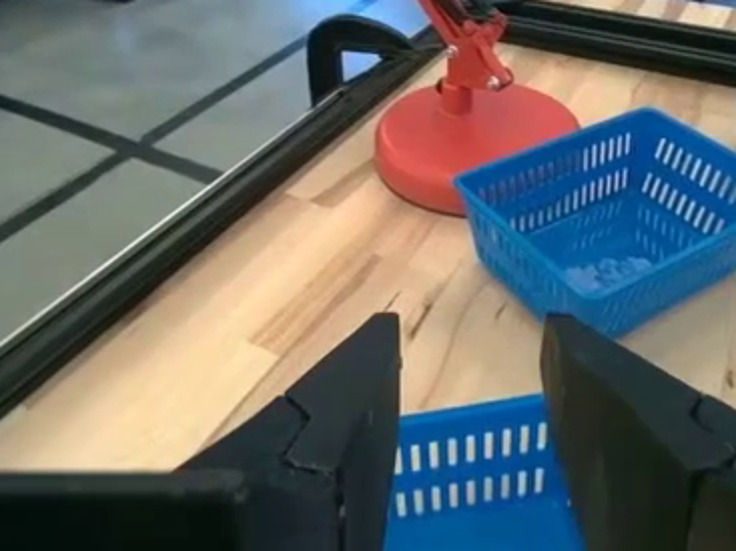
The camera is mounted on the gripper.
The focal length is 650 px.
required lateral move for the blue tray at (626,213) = right
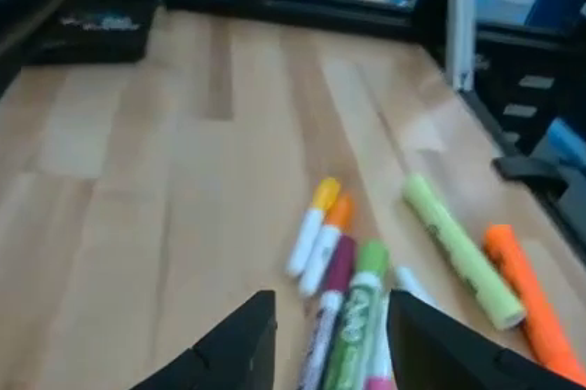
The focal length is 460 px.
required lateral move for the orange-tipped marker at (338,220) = right
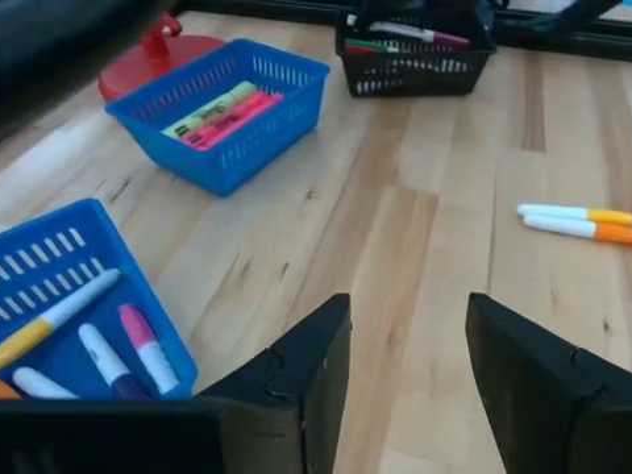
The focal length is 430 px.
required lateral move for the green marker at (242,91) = left
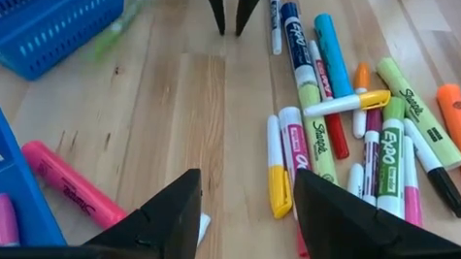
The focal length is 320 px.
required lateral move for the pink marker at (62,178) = left
